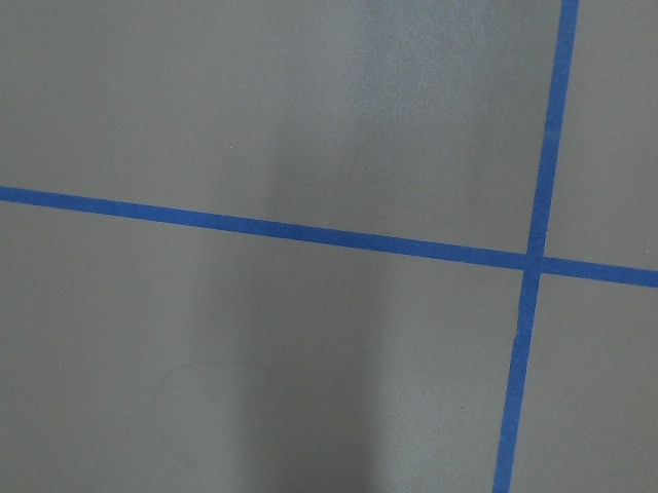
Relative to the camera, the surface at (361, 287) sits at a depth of 12.2 inches.
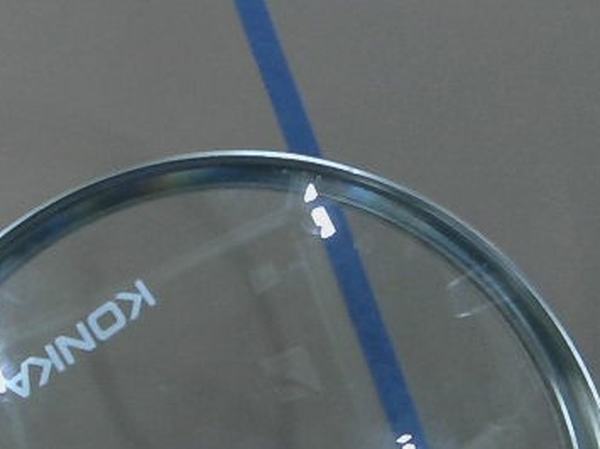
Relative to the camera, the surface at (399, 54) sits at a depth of 11.0 inches.
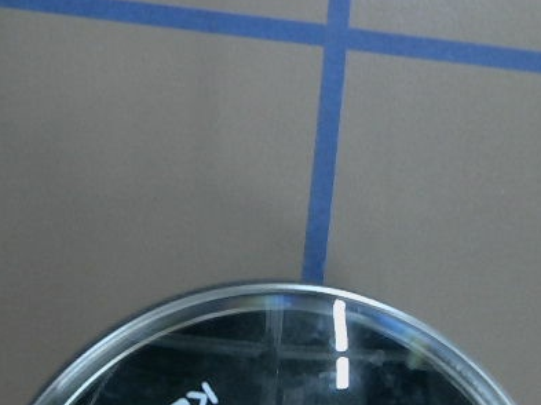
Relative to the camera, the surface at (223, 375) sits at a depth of 8.9 inches.
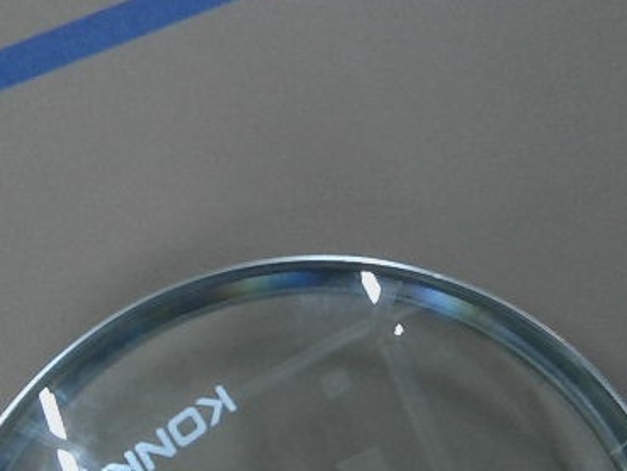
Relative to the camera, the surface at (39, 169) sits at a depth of 8.4 inches.
